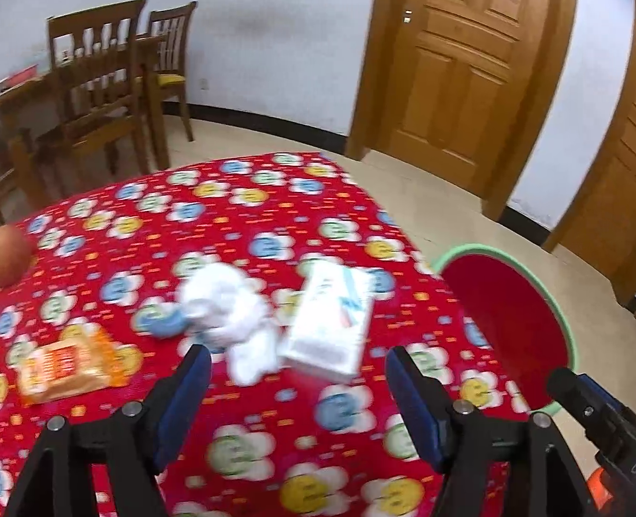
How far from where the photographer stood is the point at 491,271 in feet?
1.223

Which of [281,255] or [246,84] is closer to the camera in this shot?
[281,255]

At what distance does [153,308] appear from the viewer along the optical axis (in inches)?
8.04

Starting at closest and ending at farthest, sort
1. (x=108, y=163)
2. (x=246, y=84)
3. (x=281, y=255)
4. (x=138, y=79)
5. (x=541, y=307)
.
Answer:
(x=281, y=255)
(x=541, y=307)
(x=138, y=79)
(x=108, y=163)
(x=246, y=84)

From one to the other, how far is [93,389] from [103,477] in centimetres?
6.5

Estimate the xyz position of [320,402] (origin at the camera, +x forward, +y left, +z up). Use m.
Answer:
(0.175, -0.003, -0.094)

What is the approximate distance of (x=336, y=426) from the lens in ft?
0.539

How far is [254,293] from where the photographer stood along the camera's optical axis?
197mm

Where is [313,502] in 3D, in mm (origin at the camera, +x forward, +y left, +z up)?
(127, 0, -142)

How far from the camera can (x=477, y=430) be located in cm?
6.0

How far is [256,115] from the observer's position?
1.736 metres

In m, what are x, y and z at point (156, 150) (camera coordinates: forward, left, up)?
(1.274, 0.827, 0.572)

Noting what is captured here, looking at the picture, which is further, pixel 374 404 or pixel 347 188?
pixel 347 188

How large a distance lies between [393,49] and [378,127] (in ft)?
1.736

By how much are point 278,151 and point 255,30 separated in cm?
82.2

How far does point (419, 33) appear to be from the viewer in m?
1.198

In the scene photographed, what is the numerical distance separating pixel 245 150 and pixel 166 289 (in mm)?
1562

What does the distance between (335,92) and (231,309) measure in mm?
1617

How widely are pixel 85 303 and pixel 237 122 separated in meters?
1.941

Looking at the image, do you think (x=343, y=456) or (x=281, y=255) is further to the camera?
(x=281, y=255)

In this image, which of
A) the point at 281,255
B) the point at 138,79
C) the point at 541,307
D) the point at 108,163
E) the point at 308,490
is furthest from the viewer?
the point at 108,163

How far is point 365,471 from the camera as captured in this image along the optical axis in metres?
0.144

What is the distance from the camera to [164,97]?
49.87 inches
